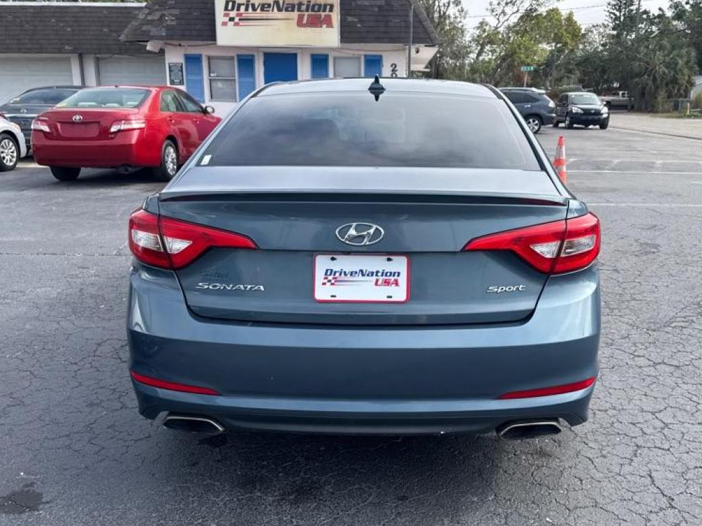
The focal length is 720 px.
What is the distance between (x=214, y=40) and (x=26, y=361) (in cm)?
1841

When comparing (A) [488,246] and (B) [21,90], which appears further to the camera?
(B) [21,90]

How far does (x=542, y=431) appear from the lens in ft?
8.31

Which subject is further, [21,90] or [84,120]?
[21,90]

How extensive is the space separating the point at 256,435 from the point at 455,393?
126cm

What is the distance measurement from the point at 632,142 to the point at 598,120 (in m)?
8.82

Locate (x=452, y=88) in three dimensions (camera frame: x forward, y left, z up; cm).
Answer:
(383, -54, 93)

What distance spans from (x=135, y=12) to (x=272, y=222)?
994 inches

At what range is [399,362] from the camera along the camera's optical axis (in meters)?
2.38

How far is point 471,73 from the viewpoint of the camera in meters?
56.9

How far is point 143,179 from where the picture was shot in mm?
12012

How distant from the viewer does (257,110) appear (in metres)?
3.53

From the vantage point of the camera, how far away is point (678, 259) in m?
6.39

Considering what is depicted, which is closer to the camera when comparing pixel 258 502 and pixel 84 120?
pixel 258 502

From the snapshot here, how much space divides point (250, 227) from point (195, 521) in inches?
43.6

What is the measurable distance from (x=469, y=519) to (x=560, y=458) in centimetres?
64

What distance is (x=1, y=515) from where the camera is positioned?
2698 mm

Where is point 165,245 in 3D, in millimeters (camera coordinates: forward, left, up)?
(2566, 650, 61)

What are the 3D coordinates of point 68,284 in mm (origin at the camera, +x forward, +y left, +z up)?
(5729, 2196, -167)

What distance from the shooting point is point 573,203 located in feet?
8.49

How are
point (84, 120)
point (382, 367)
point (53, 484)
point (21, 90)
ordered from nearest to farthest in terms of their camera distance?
point (382, 367), point (53, 484), point (84, 120), point (21, 90)

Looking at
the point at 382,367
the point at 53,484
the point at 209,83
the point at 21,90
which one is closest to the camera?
the point at 382,367

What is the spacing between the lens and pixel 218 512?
2699 mm
